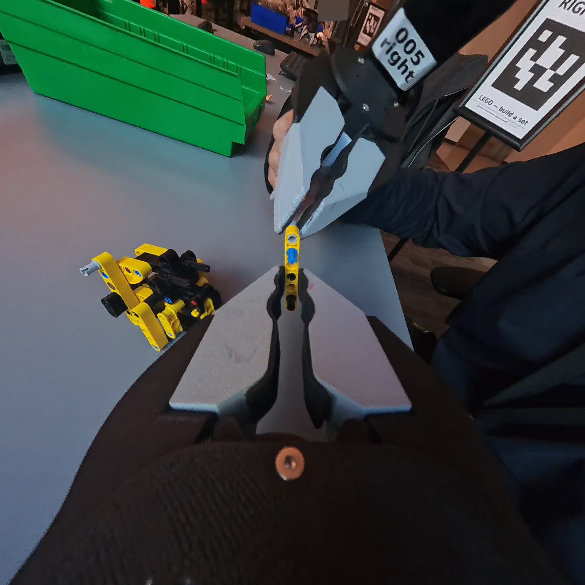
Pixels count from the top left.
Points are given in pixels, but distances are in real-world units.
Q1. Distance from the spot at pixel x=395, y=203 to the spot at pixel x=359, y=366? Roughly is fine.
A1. 13 inches

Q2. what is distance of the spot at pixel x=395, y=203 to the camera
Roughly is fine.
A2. 14 inches

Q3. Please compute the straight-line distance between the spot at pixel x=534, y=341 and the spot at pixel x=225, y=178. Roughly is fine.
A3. 16 inches

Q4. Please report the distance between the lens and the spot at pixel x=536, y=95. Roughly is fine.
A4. 26 inches

